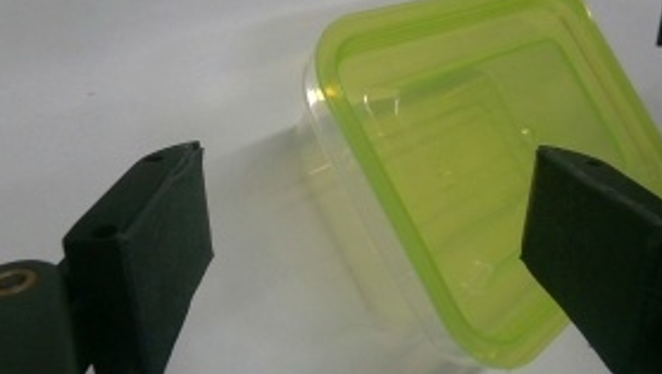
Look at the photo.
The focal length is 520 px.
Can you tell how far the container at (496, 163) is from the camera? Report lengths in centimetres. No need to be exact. 23 cm.
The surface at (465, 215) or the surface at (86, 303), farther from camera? The surface at (465, 215).
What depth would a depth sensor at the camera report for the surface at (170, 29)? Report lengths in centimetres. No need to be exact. 18 cm.
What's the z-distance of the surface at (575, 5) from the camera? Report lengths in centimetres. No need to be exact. 22 cm.
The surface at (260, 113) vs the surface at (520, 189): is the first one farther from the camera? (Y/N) N.
